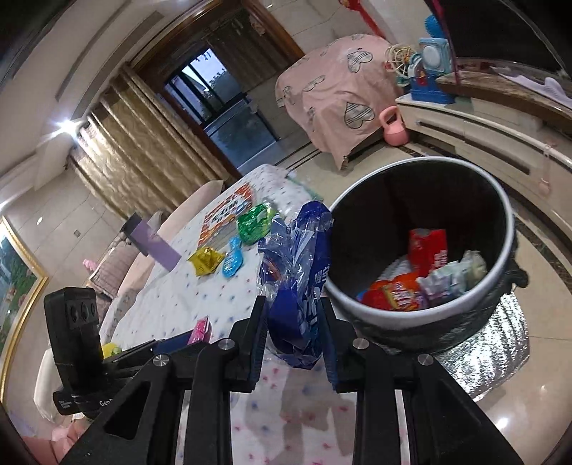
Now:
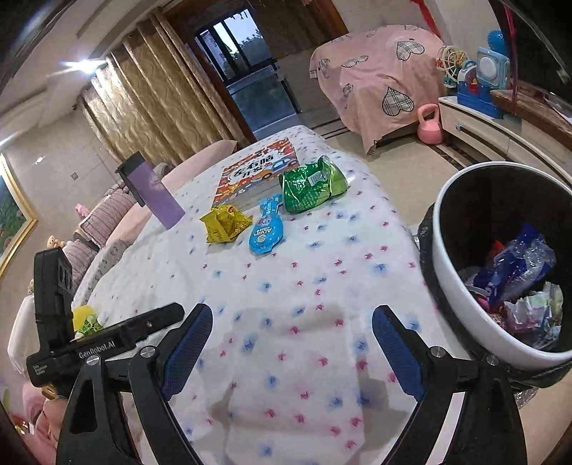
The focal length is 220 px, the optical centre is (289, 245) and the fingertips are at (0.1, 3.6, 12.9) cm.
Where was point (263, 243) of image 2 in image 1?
[230, 270]
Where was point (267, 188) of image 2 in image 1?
[233, 229]
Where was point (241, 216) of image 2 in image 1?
[217, 253]
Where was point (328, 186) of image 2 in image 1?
[267, 222]
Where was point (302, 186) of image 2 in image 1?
[252, 224]
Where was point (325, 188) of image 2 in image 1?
[266, 223]
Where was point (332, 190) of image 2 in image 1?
[270, 224]
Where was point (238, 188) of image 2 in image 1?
[214, 232]
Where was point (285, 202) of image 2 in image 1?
[241, 239]
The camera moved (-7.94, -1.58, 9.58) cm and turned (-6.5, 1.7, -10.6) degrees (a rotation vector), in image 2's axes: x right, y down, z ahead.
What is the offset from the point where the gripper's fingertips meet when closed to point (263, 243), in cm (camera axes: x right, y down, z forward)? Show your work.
In image 1: (230, 270)
Lens distortion: too large to triangulate
Estimated depth ≈ 24.9 cm
Right of the camera = (x − centre x) × depth / focal length = (263 − 289) × 24.9 / 220 = -2.9 cm
Down from the camera = (y − centre y) × depth / focal length = (243 − 245) × 24.9 / 220 = -0.2 cm
Offset = (right, down, depth) − fingertips = (-2.9, -0.2, 24.9) − (0.1, 3.6, 12.9) = (-3.0, -3.8, 12.0) cm
Between the fingers? no
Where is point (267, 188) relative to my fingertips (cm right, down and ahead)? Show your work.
In image 1: (233, 229)
Lens distortion: small
Without the rotation = (233, 229) rotated by (6.5, -1.7, 10.6) degrees = (231, 193)
Parallax in x = 231 − 267 = -36 px
Pixels from centre = 231 − 289 = -58 px
Depth = (focal length × move right − pixels from centre × move ahead) / parallax = (220 × (-7.94) − (-58) × 9.58) / (-36) = (-1746.8 − (-555.64)) / (-36) = -1191.16 / (-36) = 33.1 cm
Right of the camera ≈ -3.5 cm
Down from the camera ≈ -8.8 cm
Offset = (right, down, depth) − fingertips = (-3.5, -8.8, 33.1) − (0.1, 3.6, 12.9) = (-3.6, -12.4, 20.2) cm
Between the fingers? no
